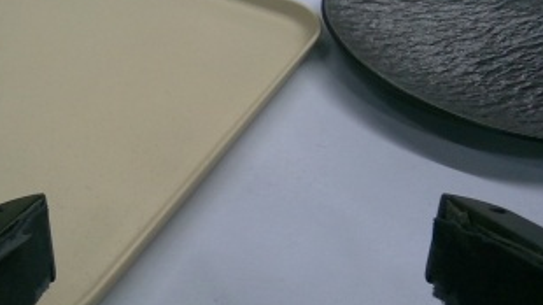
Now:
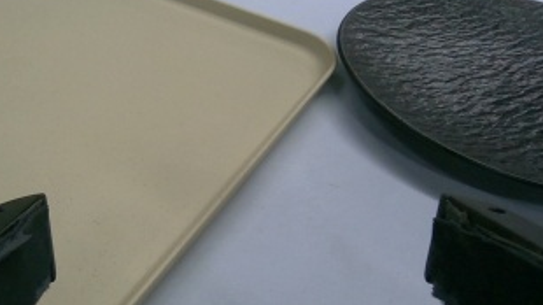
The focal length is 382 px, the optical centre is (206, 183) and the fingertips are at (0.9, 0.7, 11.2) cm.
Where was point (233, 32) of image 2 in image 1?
[218, 4]
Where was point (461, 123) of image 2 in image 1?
[444, 83]
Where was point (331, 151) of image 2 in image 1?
[317, 114]
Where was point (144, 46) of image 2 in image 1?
[130, 21]
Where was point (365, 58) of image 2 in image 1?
[350, 24]
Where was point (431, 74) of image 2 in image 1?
[416, 38]
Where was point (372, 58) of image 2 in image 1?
[357, 24]
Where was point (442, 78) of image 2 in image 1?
[426, 41]
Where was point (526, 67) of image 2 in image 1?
[508, 28]
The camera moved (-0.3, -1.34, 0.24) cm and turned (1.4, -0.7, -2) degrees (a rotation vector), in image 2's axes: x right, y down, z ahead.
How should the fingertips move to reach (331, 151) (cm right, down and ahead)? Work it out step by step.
In image 1: (317, 114)
Lens distortion: small
Without the rotation = (317, 114) rotated by (-1.4, 0.7, 2) degrees = (324, 127)
Parallax in y = 127 − 151 = -24 px
Pixels from centre = 127 − 183 = -56 px
Depth = (focal length × move down − pixels from centre × move ahead) ÷ parallax = (382 × (-1.34) − (-56) × 0.24) ÷ (-24) = (-511.88 − (-13.44)) ÷ (-24) = -498.44 ÷ (-24) = 20.8 cm
Right of the camera = (x − centre x) × depth ÷ focal length = (331 − 206) × 20.8 ÷ 382 = 6.8 cm
Down from the camera = (y − centre y) × depth ÷ focal length = (151 − 183) × 20.8 ÷ 382 = -1.7 cm
Offset = (right, down, depth) − fingertips = (6.8, -1.7, 20.8) − (0.9, 0.7, 11.2) = (5.9, -2.4, 9.6) cm
Between the fingers? no
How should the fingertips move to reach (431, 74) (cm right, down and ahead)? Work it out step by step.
In image 1: (416, 38)
Lens distortion: small
Without the rotation = (416, 38) rotated by (-1.4, 0.7, 2) degrees = (425, 55)
Parallax in y = 55 − 74 = -19 px
Pixels from centre = 55 − 183 = -128 px
Depth = (focal length × move down − pixels from centre × move ahead) ÷ parallax = (382 × (-1.34) − (-128) × 0.24) ÷ (-19) = (-511.88 − (-30.72)) ÷ (-19) = -481.16 ÷ (-19) = 25.3 cm
Right of the camera ≈ 15.1 cm
Down from the camera ≈ -7.3 cm
Offset = (right, down, depth) − fingertips = (15.1, -7.3, 25.3) − (0.9, 0.7, 11.2) = (14.2, -8.0, 14.1) cm
Between the fingers? no
